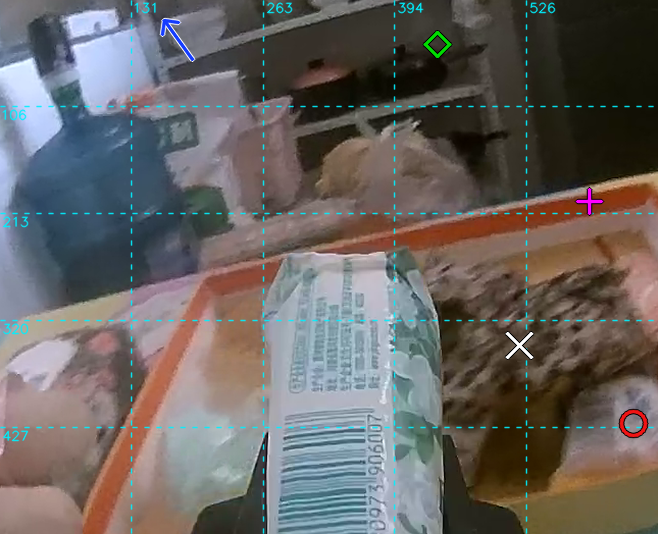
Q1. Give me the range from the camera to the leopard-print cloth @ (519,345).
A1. about 21.0 centimetres

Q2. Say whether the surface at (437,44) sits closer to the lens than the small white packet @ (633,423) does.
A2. no

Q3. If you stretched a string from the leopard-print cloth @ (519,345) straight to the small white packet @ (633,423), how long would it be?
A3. about 4.9 centimetres

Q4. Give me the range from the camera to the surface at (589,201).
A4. about 36.6 centimetres

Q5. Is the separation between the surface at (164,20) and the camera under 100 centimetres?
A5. no

